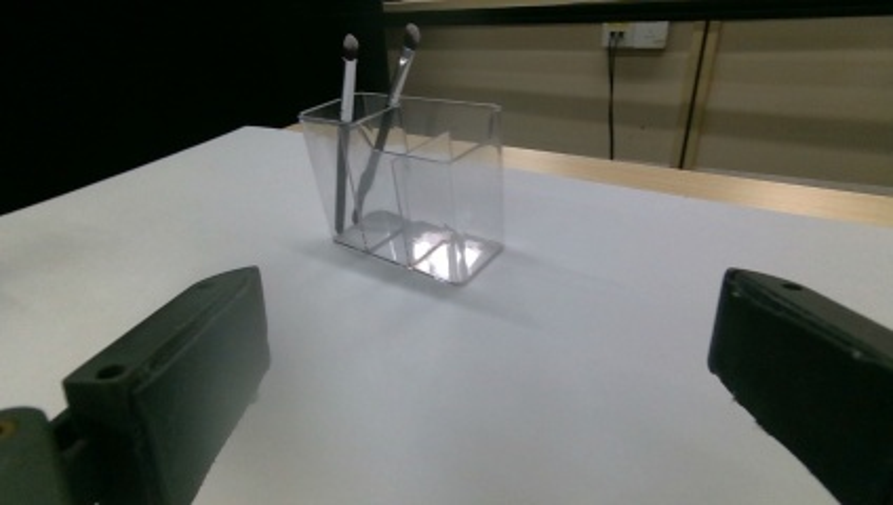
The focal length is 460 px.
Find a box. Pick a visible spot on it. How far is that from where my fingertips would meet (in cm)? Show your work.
Where the fingertips would meet: at (482, 278), depth: about 11.2 cm
Box: at (411, 184), depth: about 27.1 cm
Forward = object depth - fingertip depth = 27.1 - 11.2 = 15.9 cm
Right of the fingertips: about -2.9 cm
Down from the fingertips: about -4.6 cm
Distance = sqrt(forward^2 + right^2 + down^2) = sqrt(15.9^2 + (-2.9)^2 + (-4.6)^2) = 16.8 cm
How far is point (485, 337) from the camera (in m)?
0.254
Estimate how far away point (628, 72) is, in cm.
134.1
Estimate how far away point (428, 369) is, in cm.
23.9
